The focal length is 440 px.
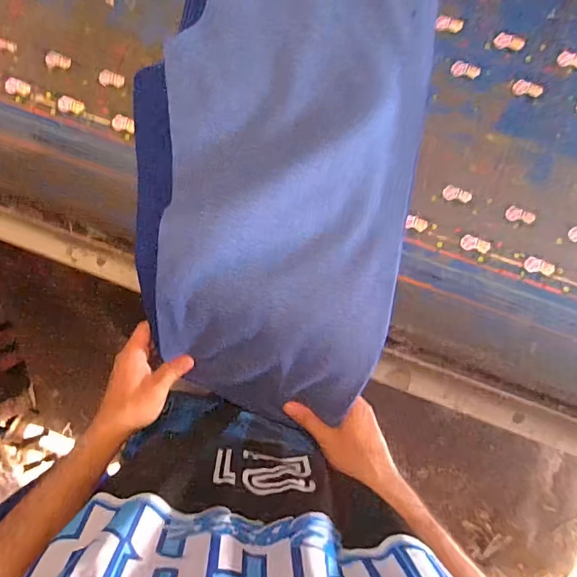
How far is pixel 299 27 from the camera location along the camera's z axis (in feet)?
1.636

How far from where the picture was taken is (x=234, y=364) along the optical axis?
1.668ft

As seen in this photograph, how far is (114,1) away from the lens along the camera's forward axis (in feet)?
1.754

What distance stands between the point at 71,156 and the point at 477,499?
5.235ft

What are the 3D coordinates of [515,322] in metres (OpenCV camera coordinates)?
(0.266, 0.037, 0.577)

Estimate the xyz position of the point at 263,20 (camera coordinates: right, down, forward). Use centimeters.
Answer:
(-3.2, -31.7, 49.9)

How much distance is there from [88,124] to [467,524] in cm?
162.8

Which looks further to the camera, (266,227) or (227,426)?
(227,426)

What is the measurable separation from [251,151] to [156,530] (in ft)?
1.194

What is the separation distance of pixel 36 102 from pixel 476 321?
0.626m

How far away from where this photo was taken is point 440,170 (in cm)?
56.4

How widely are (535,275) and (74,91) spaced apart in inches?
24.25

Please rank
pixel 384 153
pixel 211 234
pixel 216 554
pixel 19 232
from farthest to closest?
1. pixel 19 232
2. pixel 384 153
3. pixel 211 234
4. pixel 216 554

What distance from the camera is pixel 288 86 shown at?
488 millimetres

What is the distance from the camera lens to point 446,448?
1.536 metres

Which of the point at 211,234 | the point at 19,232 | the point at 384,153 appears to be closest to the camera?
the point at 211,234

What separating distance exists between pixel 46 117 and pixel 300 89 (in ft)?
1.087

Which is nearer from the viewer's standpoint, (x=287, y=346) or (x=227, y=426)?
(x=287, y=346)

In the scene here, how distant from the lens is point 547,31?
1.902 feet

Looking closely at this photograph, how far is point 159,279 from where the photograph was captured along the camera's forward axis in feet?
1.471

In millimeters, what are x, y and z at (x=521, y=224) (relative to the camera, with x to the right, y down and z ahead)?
(273, -80, 569)

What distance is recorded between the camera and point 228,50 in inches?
19.46
